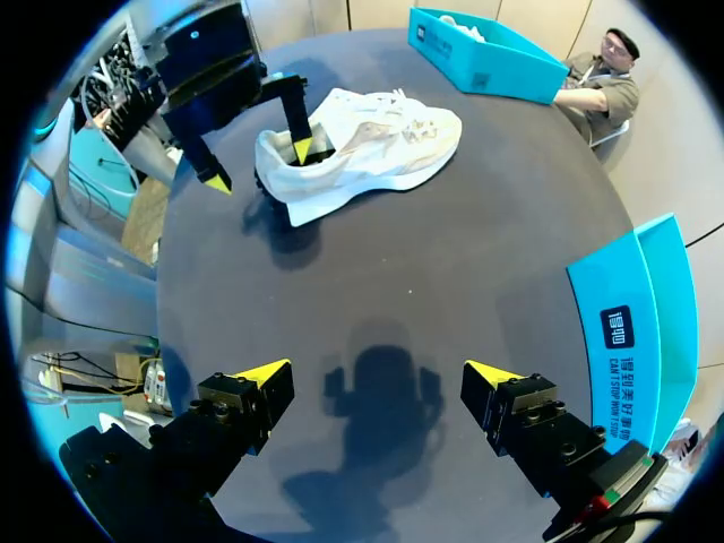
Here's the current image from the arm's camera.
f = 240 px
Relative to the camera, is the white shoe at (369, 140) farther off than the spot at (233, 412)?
yes
